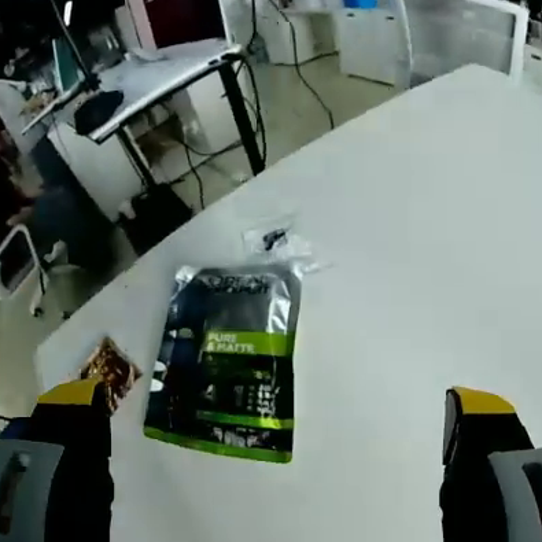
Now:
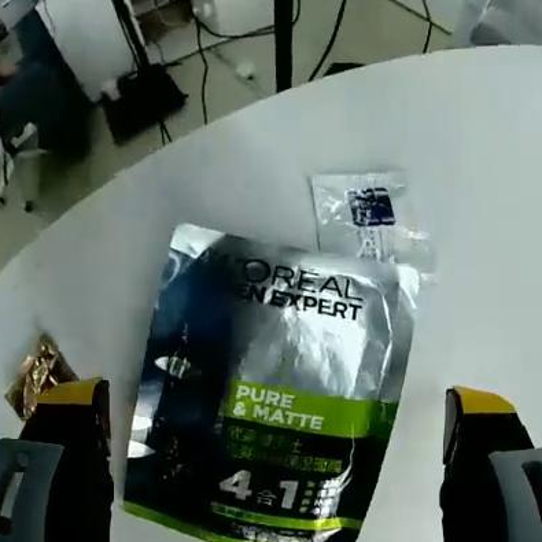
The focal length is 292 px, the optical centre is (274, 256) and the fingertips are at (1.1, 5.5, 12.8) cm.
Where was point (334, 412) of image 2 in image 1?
[259, 341]
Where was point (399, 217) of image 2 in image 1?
[289, 241]
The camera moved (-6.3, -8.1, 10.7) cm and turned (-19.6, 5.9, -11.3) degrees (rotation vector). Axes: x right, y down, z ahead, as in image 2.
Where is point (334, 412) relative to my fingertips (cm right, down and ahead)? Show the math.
Same point in image 1: (259, 341)
Lens distortion: too large to triangulate
Depth ≈ 10.7 cm
Right of the camera ≈ 2.5 cm
Down from the camera ≈ 6.5 cm
From the fingertips = (right, down, depth) - fingertips = (2.5, 6.5, 10.7) - (1.1, 5.5, 12.8) = (1.4, 1.0, -2.1) cm
Between the fingers? yes
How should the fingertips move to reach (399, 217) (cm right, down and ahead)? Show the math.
Same point in image 1: (289, 241)
Lens distortion: too large to triangulate
Depth ≈ 13.8 cm
Right of the camera ≈ 6.4 cm
Down from the camera ≈ -2.0 cm
From the fingertips = (right, down, depth) - fingertips = (6.4, -2.0, 13.8) - (1.1, 5.5, 12.8) = (5.3, -7.5, 1.0) cm
Between the fingers? no
